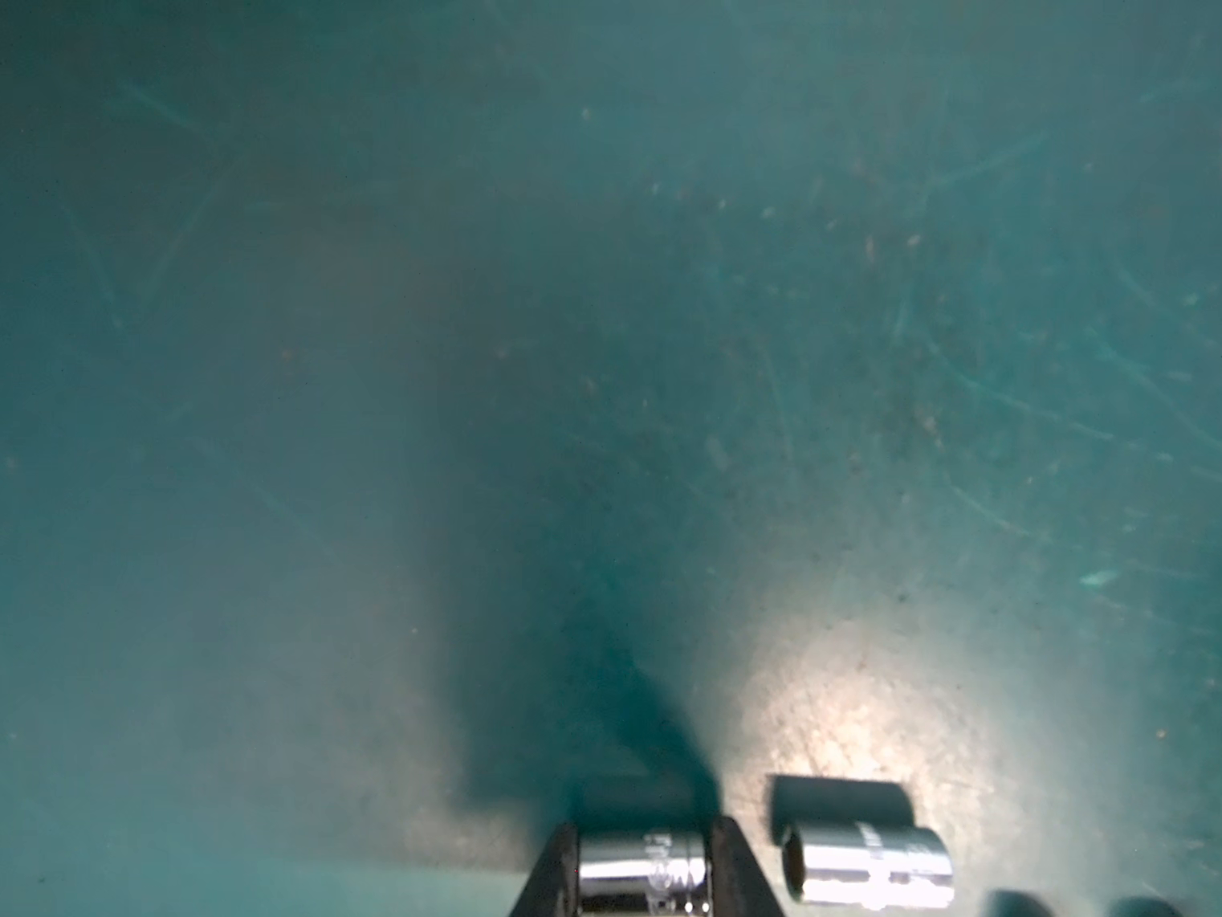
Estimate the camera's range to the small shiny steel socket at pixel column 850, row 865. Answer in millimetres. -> Approximately 91 millimetres.
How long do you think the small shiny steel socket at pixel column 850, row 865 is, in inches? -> It measures roughly 1.1 inches.
